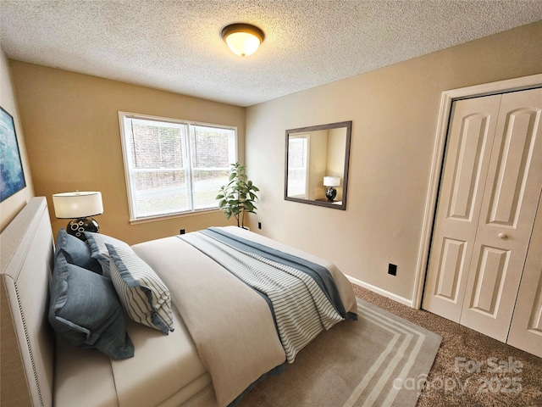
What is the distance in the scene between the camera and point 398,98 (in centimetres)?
219

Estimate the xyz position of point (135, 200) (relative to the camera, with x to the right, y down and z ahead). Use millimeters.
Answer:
(-1865, -41, 3025)

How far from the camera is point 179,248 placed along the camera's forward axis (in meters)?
2.17

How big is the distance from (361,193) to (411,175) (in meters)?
0.54

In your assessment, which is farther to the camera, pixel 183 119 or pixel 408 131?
pixel 183 119

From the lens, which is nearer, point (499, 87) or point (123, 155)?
point (499, 87)

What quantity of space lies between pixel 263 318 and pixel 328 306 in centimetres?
64

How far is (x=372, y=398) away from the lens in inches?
54.3

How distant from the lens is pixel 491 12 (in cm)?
144

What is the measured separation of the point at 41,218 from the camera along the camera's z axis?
1587 mm

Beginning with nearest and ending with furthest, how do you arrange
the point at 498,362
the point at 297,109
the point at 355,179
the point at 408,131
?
the point at 498,362 < the point at 408,131 < the point at 355,179 < the point at 297,109

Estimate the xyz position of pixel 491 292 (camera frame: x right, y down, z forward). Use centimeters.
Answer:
(186, 75, 185)

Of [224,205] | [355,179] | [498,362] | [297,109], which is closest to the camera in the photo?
[498,362]

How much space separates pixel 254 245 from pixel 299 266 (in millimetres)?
571

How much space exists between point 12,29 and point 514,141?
3.87 metres

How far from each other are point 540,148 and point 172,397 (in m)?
2.80

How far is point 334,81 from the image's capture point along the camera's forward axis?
8.75 feet

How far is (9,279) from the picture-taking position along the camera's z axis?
2.15 feet

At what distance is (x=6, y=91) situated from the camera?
1.78 m

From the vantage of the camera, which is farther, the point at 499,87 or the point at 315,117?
the point at 315,117

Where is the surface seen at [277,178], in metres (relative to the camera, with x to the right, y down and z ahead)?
(0.10, -0.41, 3.60)

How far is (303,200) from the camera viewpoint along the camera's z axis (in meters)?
3.21

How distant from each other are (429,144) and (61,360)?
9.74 ft
